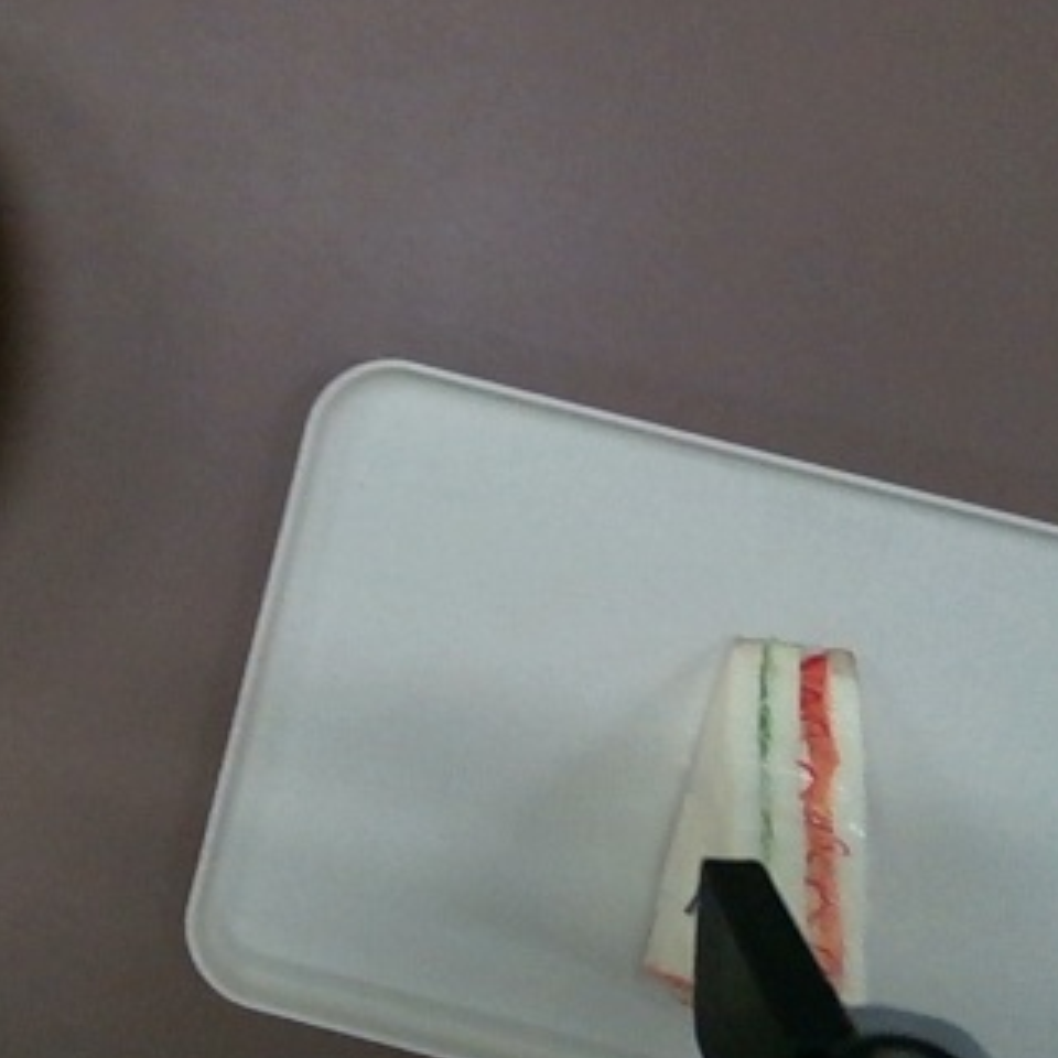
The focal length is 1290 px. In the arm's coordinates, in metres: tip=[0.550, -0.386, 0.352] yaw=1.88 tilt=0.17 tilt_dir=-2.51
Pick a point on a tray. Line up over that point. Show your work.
Tray: pixel (517, 576)
Going straight down, the gripper lands at: (438, 591)
Offset right in the picture ≈ 0.031 m
Offset up in the picture ≈ 0.006 m
Picture right, in the arm's axes = (cos(yaw), sin(yaw)) = (cos(1.88), sin(1.88)) = (-0.304, 0.953)
Picture up, in the arm's axes = (-sin(yaw), cos(yaw)) = (-0.953, -0.304)
Move = offset right · picture right + offset up · picture up = 0.031 · (-0.304, 0.953) + 0.006 · (-0.953, -0.304) = (-0.015, 0.028) m
New position = tip + move = (0.550, -0.386) + (-0.015, 0.028) = (0.535, -0.358) m
Length of the move = √((-0.015)² + 0.028²) = 0.032 m
Lined up to begin with (within 0.02 m)? 0.032 ≥ 0.02, so no
